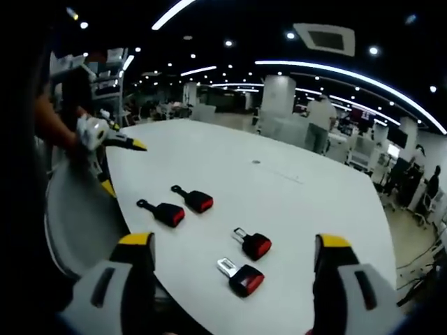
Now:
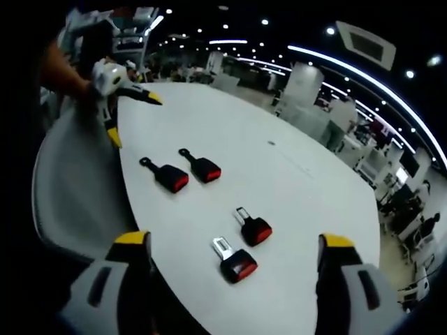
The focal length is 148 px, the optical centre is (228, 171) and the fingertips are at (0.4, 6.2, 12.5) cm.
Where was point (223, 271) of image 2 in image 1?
[232, 288]
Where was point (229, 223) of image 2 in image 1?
[229, 244]
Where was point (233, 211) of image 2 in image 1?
[231, 232]
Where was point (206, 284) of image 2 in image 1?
[218, 302]
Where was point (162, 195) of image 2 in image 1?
[163, 231]
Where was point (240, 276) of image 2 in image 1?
[249, 289]
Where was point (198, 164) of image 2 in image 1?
[191, 197]
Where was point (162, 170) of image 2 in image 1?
[159, 209]
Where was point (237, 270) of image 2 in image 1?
[245, 283]
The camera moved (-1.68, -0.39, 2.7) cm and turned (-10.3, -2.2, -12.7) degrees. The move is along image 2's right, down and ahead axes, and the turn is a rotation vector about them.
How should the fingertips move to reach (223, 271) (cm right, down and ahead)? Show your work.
Same point in image 1: (232, 288)
Lens distortion: too large to triangulate
Depth: about 20.4 cm
Right of the camera: about -0.9 cm
Down from the camera: about 16.7 cm
Offset = (right, down, depth) - fingertips = (-0.9, 16.7, 20.4) - (0.4, 6.2, 12.5) = (-1.3, 10.5, 7.9) cm
Between the fingers? no
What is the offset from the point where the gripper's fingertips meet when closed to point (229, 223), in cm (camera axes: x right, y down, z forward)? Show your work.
Same point in image 1: (229, 244)
Lens distortion: too large to triangulate
Depth: about 28.6 cm
Right of the camera: about 0.2 cm
Down from the camera: about 10.6 cm
Offset = (right, down, depth) - fingertips = (0.2, 10.6, 28.6) - (0.4, 6.2, 12.5) = (-0.2, 4.4, 16.1) cm
Between the fingers? no
